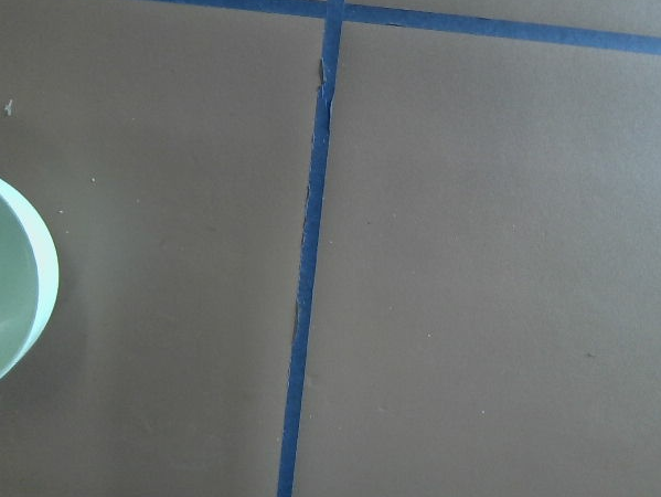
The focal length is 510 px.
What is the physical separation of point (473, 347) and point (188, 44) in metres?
0.254

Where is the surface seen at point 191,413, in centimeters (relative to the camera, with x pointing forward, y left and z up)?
(33.1, 8.9, -10.6)

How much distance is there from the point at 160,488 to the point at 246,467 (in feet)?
0.193

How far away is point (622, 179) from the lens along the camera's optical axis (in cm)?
30.6

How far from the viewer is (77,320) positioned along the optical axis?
32.5 centimetres

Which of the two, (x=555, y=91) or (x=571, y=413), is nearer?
(x=555, y=91)

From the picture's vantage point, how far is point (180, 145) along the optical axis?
0.309 meters

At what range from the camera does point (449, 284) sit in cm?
31.6

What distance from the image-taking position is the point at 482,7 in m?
0.295

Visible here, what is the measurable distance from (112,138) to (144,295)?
0.098 m

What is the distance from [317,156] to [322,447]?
0.186m

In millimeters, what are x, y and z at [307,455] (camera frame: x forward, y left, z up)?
(333, 15, -134)

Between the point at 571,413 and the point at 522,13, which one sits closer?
the point at 522,13

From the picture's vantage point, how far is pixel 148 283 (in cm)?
32.1

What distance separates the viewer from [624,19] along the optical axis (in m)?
0.294

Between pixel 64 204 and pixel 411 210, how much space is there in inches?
8.39

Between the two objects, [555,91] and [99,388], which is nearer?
[555,91]

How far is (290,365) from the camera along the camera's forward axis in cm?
32.5

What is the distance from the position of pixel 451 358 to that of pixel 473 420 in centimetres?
4.3

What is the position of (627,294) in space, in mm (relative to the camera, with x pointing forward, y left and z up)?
(315, -184, -28)

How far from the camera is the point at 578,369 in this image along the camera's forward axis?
0.321 meters
